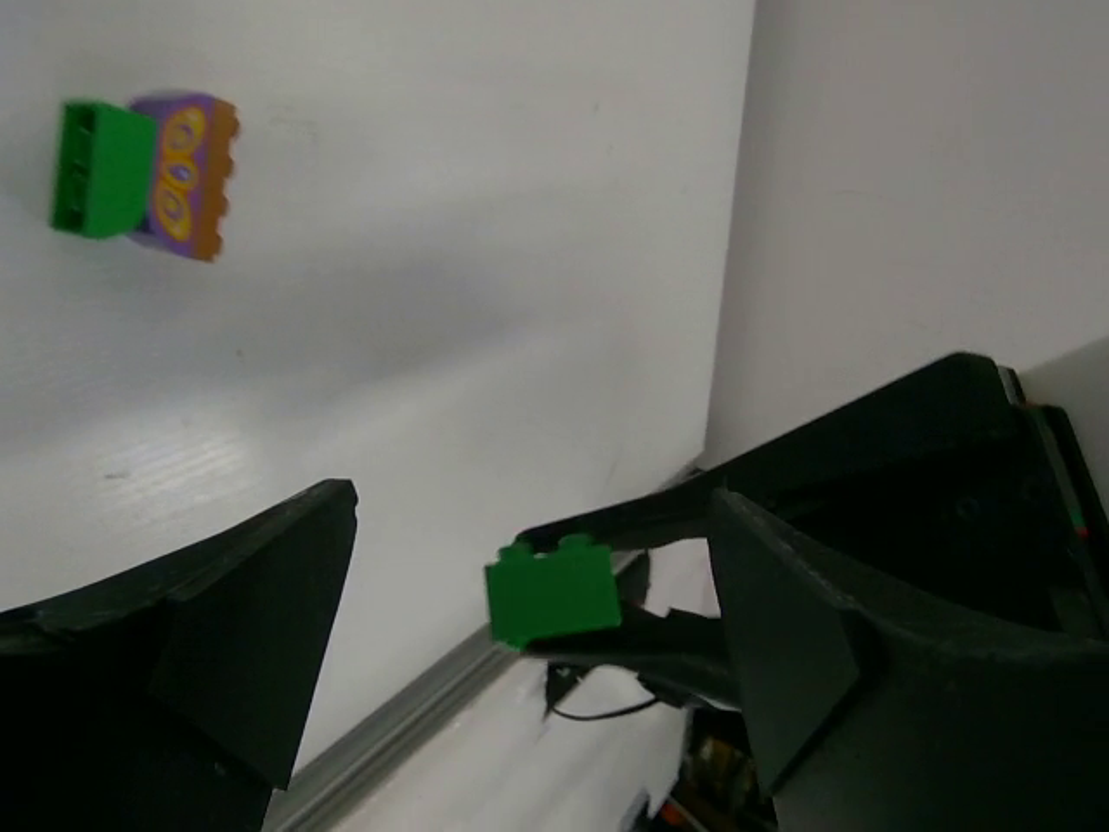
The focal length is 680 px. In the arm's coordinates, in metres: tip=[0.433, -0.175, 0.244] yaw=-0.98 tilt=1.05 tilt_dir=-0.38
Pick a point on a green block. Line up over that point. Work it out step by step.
Green block: pixel (110, 143)
Going straight down, the gripper lands at: (77, 342)
Offset right in the picture ≈ 0.014 m
Offset up in the picture ≈ 0.074 m
Picture right, in the arm's axes = (cos(yaw), sin(yaw)) = (cos(-0.98), sin(-0.98)) = (0.557, -0.830)
Picture up, in the arm's axes = (-sin(yaw), cos(yaw)) = (0.830, 0.557)
Move = offset right · picture right + offset up · picture up = 0.014 · (0.557, -0.830) + 0.074 · (0.830, 0.557) = (0.069, 0.030) m
New position = tip + move = (0.433, -0.175) + (0.069, 0.030) = (0.502, -0.145) m
Length of the move = √(0.069² + 0.030²) = 0.075 m
Lined up to begin with (within 0.02 m)? 0.075 ≥ 0.02, so no
